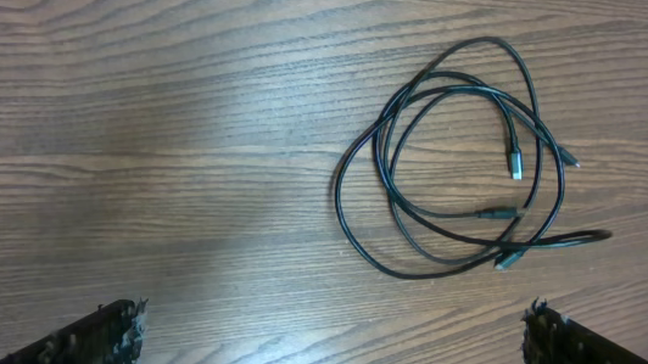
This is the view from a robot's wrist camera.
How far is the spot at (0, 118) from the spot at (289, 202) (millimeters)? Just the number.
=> 207
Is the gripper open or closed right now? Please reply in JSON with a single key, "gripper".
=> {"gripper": "open"}
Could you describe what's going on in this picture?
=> The camera looks down on a wood-grain surface with dark cables lying in loose loops on the right side. Several connector ends poke out of the loops, and the left side of the surface is bare. Two dark gripper fingers with ragged-looking tips show at the bottom corners.
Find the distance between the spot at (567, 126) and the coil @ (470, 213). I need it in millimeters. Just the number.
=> 136
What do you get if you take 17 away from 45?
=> 28
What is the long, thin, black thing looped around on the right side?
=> Cables with metal-tipped connectors
